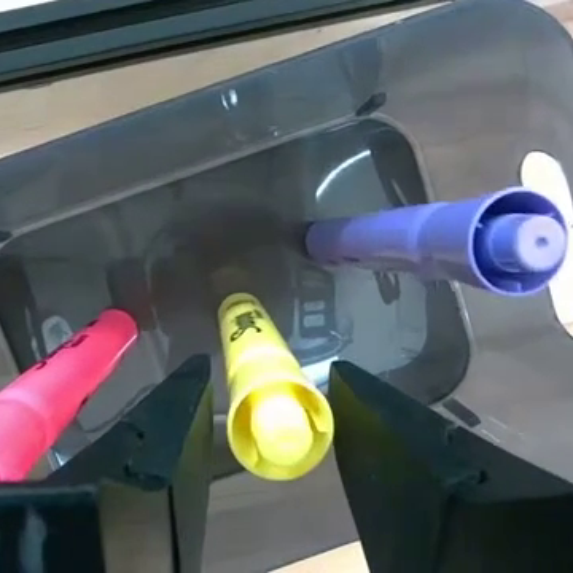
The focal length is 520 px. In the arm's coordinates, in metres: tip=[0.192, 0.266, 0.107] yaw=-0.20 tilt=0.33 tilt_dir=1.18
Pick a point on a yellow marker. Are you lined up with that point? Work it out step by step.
Yellow marker: at (258, 358)
Going straight down, the gripper lands at: (278, 381)
Gap right in the picture ≈ -0.005 m
Gap up in the picture ≈ 0.006 m
Picture right, in the arm's axes = (cos(yaw), sin(yaw)) = (cos(-0.20), sin(-0.20)) = (0.980, -0.199)
Picture up, in the arm's axes = (-sin(yaw), cos(yaw)) = (0.199, 0.980)
Move = gap right × picture right + gap up × picture up = -0.005 × (0.980, -0.199) + 0.006 × (0.199, 0.980) = (-0.004, 0.007) m
New position = tip + move = (0.192, 0.266) + (-0.004, 0.007) = (0.188, 0.273) m
Length of the move = √((-0.004)² + 0.007²) = 0.008 m
Lined up (within 0.02 m)? 0.008 < 0.02, so yes
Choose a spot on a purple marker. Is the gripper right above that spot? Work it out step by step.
Purple marker: at (449, 244)
Going straight down, the gripper lands at: (278, 381)
Gap right in the picture ≈ 0.028 m
Gap up in the picture ≈ 0.028 m
Picture right, in the arm's axes = (cos(yaw), sin(yaw)) = (cos(-0.20), sin(-0.20)) = (0.980, -0.199)
Picture up, in the arm's axes = (-sin(yaw), cos(yaw)) = (0.199, 0.980)
Move = gap right × picture right + gap up × picture up = 0.028 × (0.980, -0.199) + 0.028 × (0.199, 0.980) = (0.033, 0.022) m
New position = tip + move = (0.192, 0.266) + (0.033, 0.022) = (0.225, 0.288) m
Length of the move = √(0.033² + 0.022²) = 0.040 m
Lined up (within 0.02 m)? 0.040 ≥ 0.02, so no
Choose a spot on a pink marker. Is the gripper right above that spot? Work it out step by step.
Pink marker: at (21, 417)
Going straight down, the gripper lands at: (278, 381)
Gap right in the picture ≈ -0.052 m
Gap up in the picture ≈ -0.005 m
Picture right, in the arm's axes = (cos(yaw), sin(yaw)) = (cos(-0.20), sin(-0.20)) = (0.980, -0.199)
Picture up, in the arm's axes = (-sin(yaw), cos(yaw)) = (0.199, 0.980)
Move = gap right × picture right + gap up × picture up = -0.052 × (0.980, -0.199) + (-0.005) × (0.199, 0.980) = (-0.052, 0.005) m
New position = tip + move = (0.192, 0.266) + (-0.052, 0.005) = (0.140, 0.271) m
Length of the move = √((-0.052)² + 0.005²) = 0.052 m
Lined up (within 0.02 m)? 0.052 ≥ 0.02, so no
